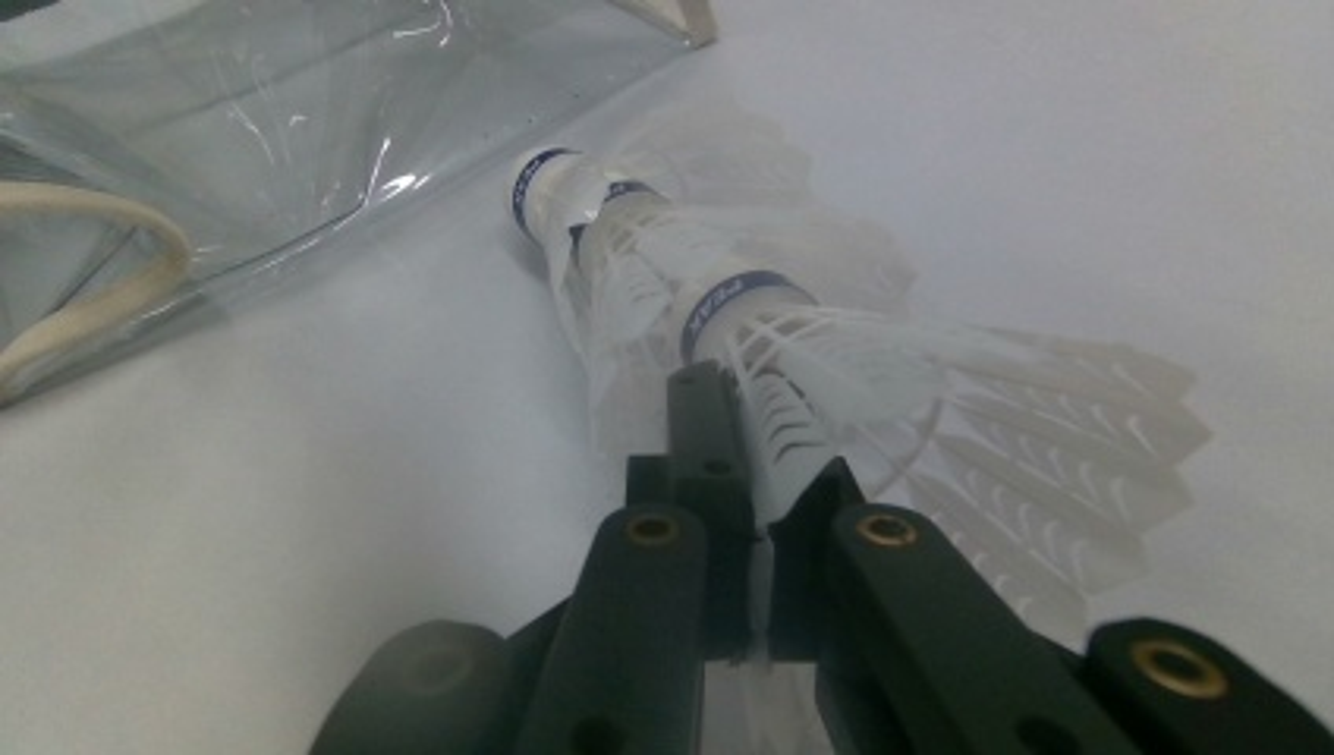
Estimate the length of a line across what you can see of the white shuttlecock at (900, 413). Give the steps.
Actual span ≈ 15.5 cm
Opposite edges: (514, 184), (1145, 558)
Span in the image = √((1145 − 514)² + (558 − 184)²) = 734 px
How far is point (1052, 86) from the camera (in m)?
0.206
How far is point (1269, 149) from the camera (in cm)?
18.0
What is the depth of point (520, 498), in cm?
14.5
